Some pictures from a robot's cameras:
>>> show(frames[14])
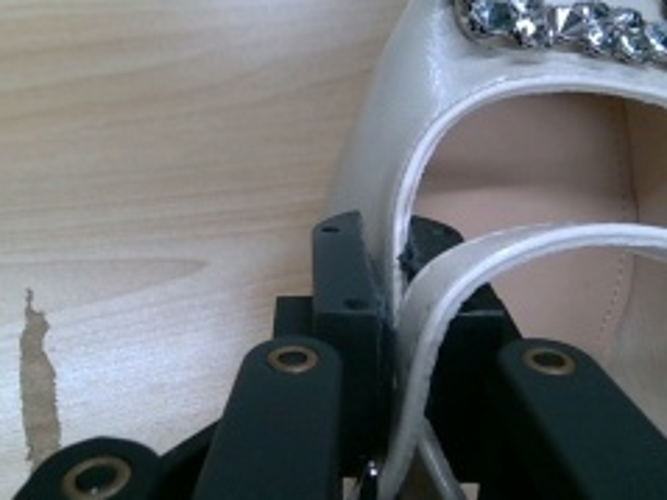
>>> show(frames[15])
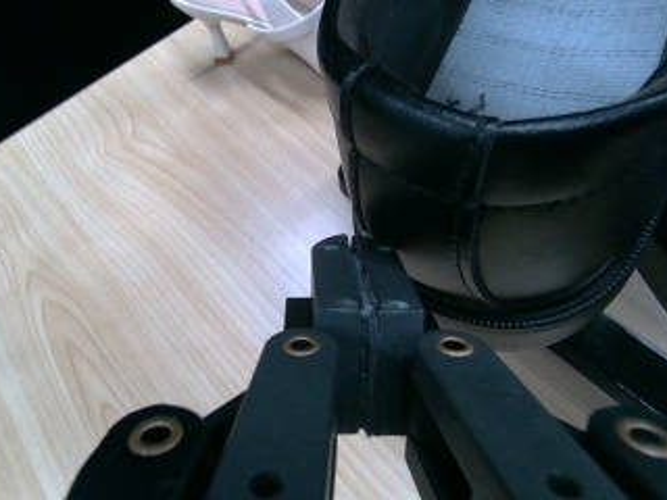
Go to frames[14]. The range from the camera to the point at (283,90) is 0.229 m.
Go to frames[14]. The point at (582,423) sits 0.063 m from the camera.
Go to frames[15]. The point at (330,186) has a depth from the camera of 0.306 m.
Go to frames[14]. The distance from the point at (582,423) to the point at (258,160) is 0.169 m.
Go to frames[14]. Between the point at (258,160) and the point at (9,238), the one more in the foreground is the point at (9,238).
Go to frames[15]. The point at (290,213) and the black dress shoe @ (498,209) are 0.222 m apart.
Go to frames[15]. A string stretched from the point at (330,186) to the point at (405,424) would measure 0.234 m.
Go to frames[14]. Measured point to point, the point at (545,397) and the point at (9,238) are 0.169 m apart.
